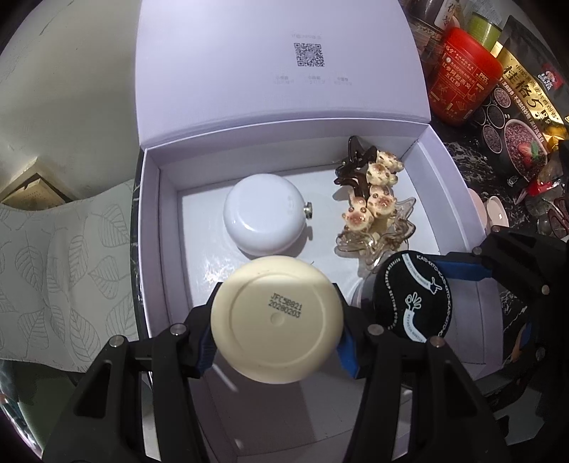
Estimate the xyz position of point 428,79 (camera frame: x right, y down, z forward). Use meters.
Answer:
(0.223, -0.221, 0.209)

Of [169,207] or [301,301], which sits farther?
[169,207]

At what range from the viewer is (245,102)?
109 mm

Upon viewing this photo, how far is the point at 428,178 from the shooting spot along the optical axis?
0.523ft

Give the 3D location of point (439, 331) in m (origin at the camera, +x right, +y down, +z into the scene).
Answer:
(0.098, 0.062, 0.095)

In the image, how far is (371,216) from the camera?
0.400ft

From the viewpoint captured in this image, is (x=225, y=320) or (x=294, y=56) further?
(x=294, y=56)

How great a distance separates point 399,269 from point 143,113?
17.8 centimetres

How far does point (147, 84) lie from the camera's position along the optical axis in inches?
3.62

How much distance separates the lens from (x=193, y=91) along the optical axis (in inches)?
3.96

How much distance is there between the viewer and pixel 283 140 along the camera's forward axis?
134mm

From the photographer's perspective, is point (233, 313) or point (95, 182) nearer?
point (233, 313)

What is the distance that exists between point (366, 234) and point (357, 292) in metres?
0.041

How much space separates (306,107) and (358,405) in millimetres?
209

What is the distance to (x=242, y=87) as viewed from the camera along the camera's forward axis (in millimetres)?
106

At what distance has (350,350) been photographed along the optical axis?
0.072 meters

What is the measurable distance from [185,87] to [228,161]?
0.058 metres

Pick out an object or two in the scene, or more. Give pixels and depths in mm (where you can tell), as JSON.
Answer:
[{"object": "box lid", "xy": [277, 64], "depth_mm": 104}, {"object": "open lilac box", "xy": [452, 185], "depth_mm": 136}, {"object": "leaf-patterned cloth", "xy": [53, 270]}, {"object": "white round case", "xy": [265, 219], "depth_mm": 118}, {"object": "cream bottle", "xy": [277, 318], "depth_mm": 75}, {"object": "red canister", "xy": [462, 78]}]
